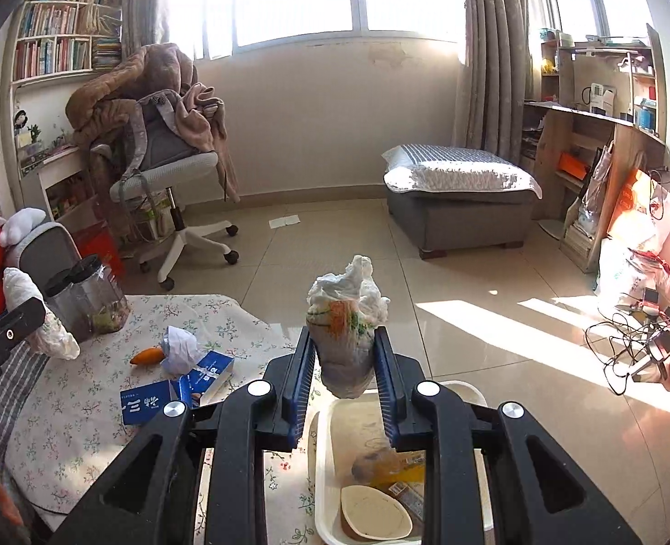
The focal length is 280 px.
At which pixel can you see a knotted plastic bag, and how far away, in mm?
[343, 325], 108 mm

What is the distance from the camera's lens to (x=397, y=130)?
60.56 inches

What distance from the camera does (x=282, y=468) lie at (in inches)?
10.23

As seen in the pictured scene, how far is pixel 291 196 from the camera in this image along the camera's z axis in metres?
1.786

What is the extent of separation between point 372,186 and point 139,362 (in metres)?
1.626

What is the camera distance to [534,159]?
1204 mm

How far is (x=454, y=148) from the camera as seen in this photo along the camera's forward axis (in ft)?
4.160

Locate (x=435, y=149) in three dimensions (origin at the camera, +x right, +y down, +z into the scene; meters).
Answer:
(0.477, -0.588, 1.200)

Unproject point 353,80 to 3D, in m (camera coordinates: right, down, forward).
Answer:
(0.096, -1.131, 1.381)

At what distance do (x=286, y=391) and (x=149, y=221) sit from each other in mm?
1899

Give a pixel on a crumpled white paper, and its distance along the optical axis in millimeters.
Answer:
[179,347], 373 millimeters

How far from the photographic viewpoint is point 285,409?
7.4 centimetres

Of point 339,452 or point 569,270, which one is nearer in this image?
point 339,452

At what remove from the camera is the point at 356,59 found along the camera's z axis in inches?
51.34

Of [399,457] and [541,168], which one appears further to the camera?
[541,168]

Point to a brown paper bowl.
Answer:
(375, 514)

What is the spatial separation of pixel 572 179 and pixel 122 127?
7.386 feet

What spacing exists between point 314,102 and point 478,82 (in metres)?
0.965

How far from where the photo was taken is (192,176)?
0.953m

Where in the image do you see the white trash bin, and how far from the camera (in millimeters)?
(327, 507), 246 millimeters

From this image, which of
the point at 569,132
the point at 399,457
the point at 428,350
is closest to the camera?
the point at 399,457
